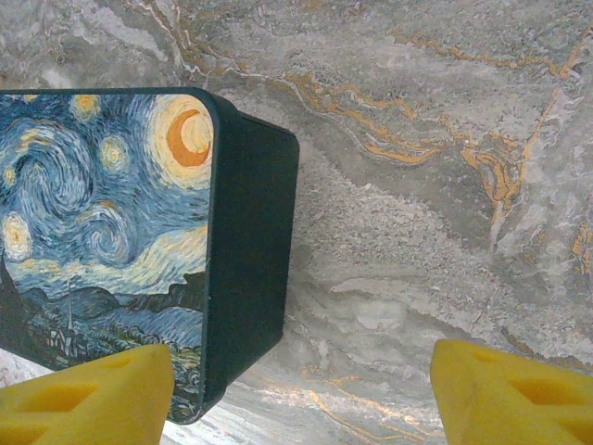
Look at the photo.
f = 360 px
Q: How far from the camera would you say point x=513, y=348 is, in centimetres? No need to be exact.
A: 16 cm
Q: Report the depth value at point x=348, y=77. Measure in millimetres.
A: 178 mm
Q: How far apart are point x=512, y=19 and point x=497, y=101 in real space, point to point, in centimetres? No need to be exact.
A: 3 cm
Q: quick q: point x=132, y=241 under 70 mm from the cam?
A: No
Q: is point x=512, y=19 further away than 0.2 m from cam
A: No
